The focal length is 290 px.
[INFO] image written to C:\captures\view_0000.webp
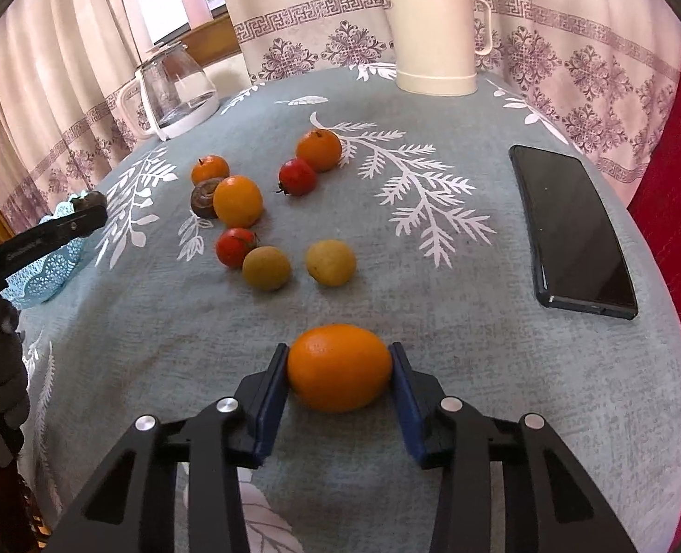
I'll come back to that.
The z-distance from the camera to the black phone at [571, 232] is 5.4 inches.
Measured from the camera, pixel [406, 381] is 3.5 inches away.
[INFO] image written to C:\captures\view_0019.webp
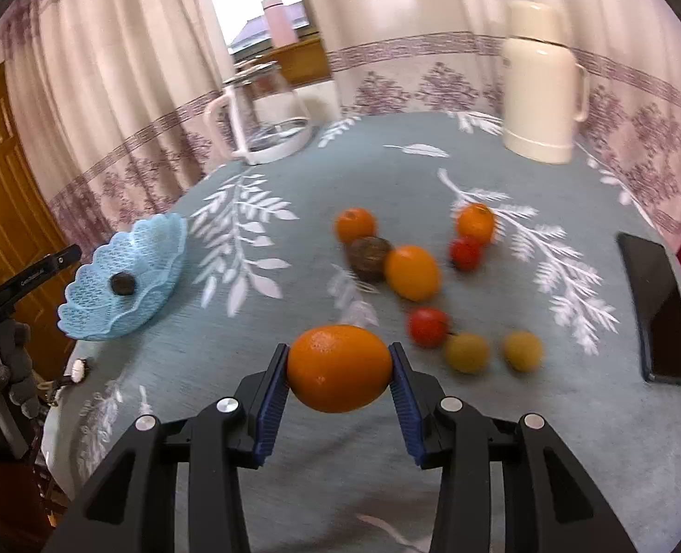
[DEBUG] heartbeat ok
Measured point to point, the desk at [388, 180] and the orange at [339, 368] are 11.7 inches apart.
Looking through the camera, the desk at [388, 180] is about 13.5 inches away.
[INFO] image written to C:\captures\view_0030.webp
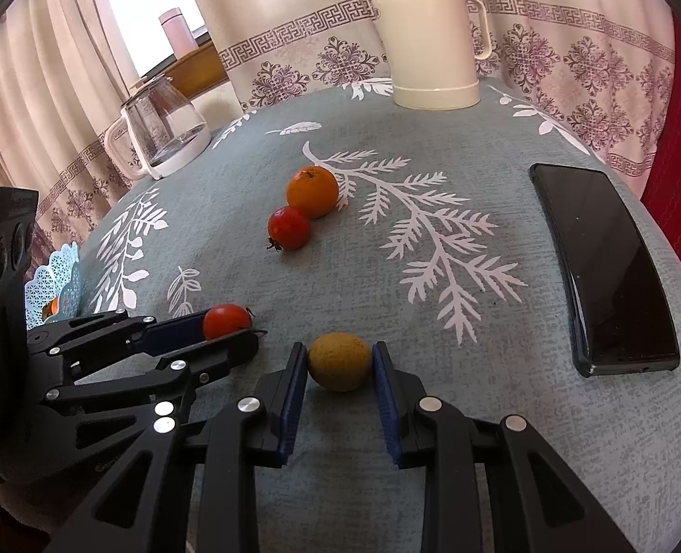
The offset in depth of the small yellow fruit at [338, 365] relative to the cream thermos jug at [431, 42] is -5.0 inches.
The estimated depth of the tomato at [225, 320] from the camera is 5.6 inches.
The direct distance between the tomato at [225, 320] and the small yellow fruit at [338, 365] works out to 2.8 inches.
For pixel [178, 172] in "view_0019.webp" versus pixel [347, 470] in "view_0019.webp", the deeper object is pixel [178, 172] in "view_0019.webp".
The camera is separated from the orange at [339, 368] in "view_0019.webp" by 3.8 inches.
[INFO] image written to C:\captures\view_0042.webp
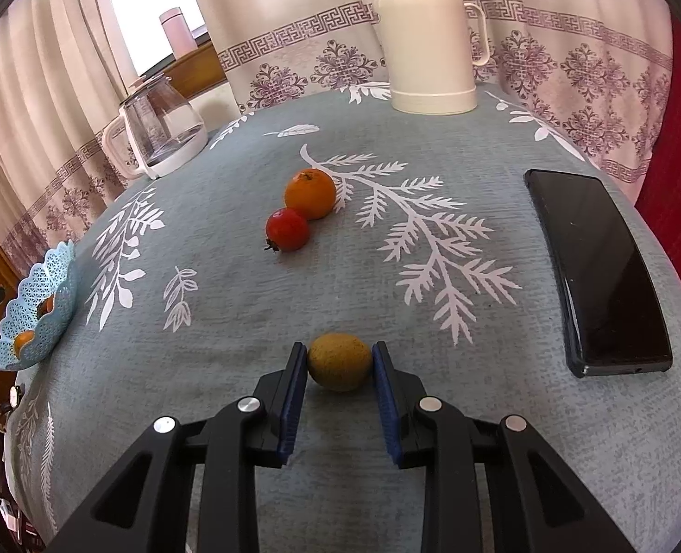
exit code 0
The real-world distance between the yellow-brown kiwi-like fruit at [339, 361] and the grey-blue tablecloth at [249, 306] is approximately 3.3 inches.
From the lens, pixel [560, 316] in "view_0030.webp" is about 4.3 inches away.
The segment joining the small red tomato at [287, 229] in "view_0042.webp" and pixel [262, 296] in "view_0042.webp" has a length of 1.8 inches.
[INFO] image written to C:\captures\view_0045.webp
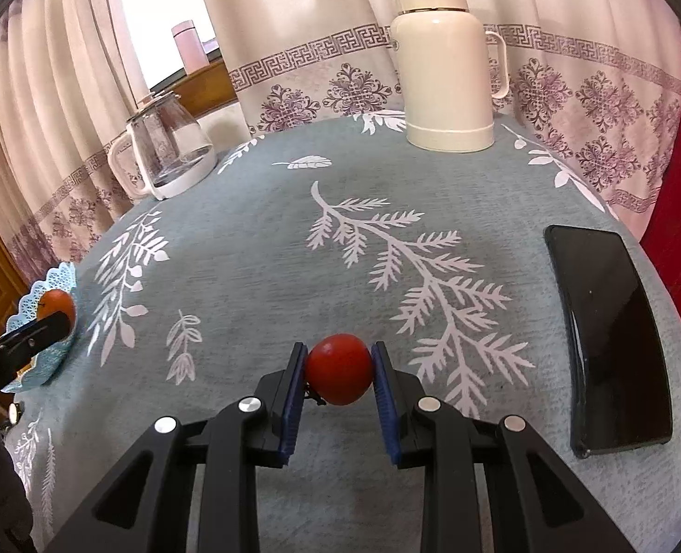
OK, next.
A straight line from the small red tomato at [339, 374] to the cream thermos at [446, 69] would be 12.7 inches long.
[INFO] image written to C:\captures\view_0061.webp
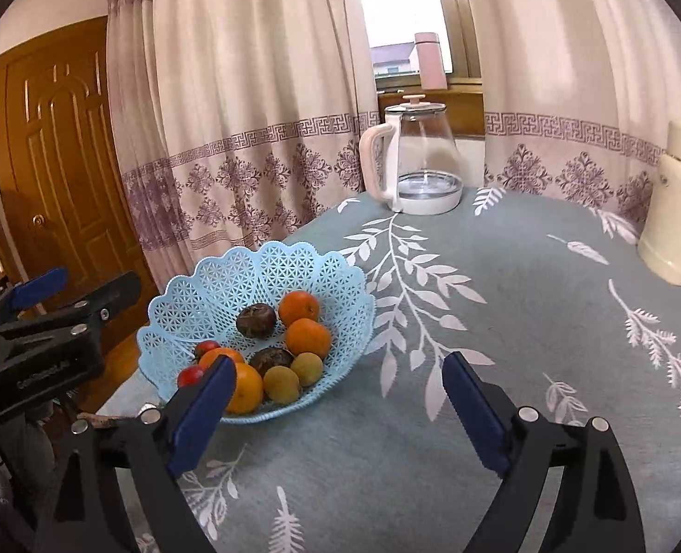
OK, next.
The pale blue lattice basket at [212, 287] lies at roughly 11.8 inches from the camera.
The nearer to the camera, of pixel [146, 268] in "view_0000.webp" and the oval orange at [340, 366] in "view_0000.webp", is the oval orange at [340, 366] in "view_0000.webp".
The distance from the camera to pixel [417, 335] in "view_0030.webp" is 5.0 inches.
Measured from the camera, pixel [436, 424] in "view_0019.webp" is 2.7 inches away.
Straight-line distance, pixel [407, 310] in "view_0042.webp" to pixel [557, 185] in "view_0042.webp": 6.2 inches.
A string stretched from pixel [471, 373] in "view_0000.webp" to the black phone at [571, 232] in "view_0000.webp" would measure 4.7 inches.
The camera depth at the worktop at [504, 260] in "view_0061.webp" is 12.8 inches.
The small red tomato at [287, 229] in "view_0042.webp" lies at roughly 7.2 inches from the camera.
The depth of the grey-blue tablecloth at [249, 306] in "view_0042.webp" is 6.7 inches.
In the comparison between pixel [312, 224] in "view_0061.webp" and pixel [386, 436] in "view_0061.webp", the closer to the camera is pixel [386, 436] in "view_0061.webp".
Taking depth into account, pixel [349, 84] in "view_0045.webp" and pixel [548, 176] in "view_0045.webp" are 17.0 inches apart.
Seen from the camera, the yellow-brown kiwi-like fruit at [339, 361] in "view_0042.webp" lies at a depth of 4.3 inches.
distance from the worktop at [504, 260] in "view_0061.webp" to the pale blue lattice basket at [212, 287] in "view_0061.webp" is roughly 14.1 inches
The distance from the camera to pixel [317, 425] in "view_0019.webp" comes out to 6.4 inches.
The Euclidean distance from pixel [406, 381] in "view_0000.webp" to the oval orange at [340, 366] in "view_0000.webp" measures 0.9 inches.
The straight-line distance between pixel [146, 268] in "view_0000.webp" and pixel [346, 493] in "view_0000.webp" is 8.9 inches.
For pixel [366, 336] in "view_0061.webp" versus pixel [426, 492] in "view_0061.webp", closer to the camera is pixel [426, 492] in "view_0061.webp".
